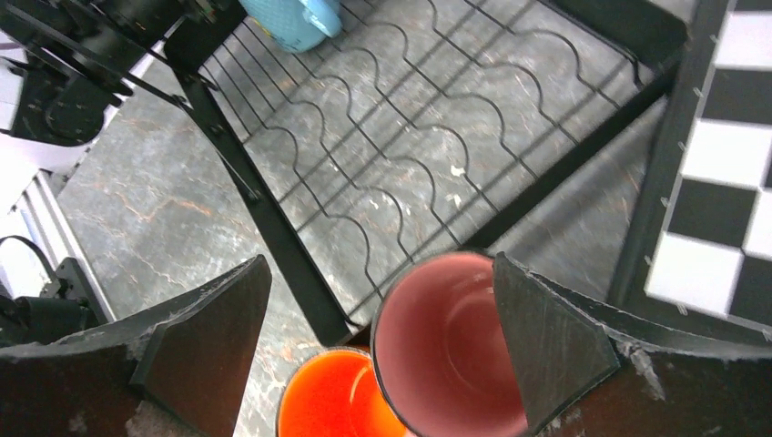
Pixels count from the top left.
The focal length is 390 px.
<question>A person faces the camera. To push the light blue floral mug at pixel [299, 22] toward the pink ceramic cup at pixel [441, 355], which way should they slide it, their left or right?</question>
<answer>left</answer>
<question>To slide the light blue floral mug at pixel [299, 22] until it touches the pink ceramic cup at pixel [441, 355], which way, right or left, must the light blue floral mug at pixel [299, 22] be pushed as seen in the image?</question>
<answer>right</answer>
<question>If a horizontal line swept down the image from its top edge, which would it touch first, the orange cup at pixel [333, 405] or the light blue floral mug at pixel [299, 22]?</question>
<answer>the light blue floral mug</answer>
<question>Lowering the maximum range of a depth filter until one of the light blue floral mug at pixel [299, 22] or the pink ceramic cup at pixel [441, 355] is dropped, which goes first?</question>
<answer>the light blue floral mug</answer>
